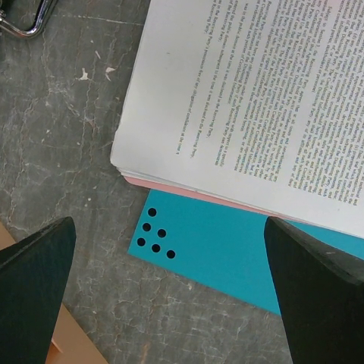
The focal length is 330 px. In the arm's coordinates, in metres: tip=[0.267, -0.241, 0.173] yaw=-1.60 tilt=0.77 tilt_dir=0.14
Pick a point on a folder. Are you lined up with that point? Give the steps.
Folder: at (212, 251)
Where the gripper would land, going straight down: (197, 183)
Offset right in the image: about 0.014 m
Offset up in the image: about -0.063 m
Image right, in the arm's axes = (cos(yaw), sin(yaw)) = (cos(-1.60), sin(-1.60)) = (-0.029, -1.000)
Image up, in the arm's axes = (-sin(yaw), cos(yaw)) = (1.000, -0.029)
Move = offset right * image right + offset up * image up = 0.014 * (-0.029, -1.000) + (-0.063) * (1.000, -0.029) = (-0.063, -0.012) m
Target = tip + move = (0.267, -0.241) + (-0.063, -0.012) = (0.204, -0.253) m
Distance to move = sqrt((-0.063)^2 + (-0.012)^2) = 0.064 m
Lined up (within 0.02 m)? 0.064 >= 0.02, so no
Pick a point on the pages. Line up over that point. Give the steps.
Pages: at (302, 114)
Where the gripper would land, going straight down: (197, 183)
Offset right in the image: about 0.087 m
Offset up in the image: about 0.060 m
Image right, in the arm's axes = (cos(yaw), sin(yaw)) = (cos(-1.60), sin(-1.60)) = (-0.029, -1.000)
Image up, in the arm's axes = (-sin(yaw), cos(yaw)) = (1.000, -0.029)
Move = offset right * image right + offset up * image up = 0.087 * (-0.029, -1.000) + 0.060 * (1.000, -0.029) = (0.057, -0.089) m
Target = tip + move = (0.267, -0.241) + (0.057, -0.089) = (0.324, -0.330) m
Distance to move = sqrt(0.057^2 + (-0.089)^2) = 0.106 m
Lined up already (within 0.02 m)? 0.106 >= 0.02, so no
